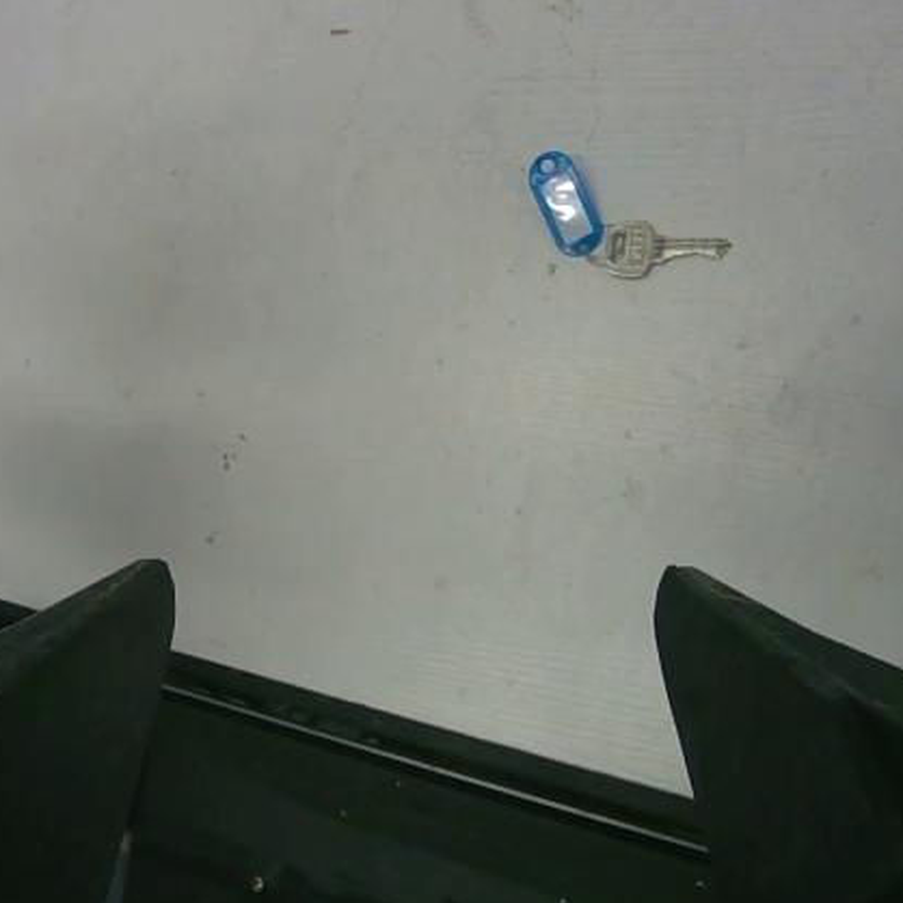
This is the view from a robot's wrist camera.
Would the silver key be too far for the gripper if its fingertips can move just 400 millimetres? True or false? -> false
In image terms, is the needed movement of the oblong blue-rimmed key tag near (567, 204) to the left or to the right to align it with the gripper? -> left
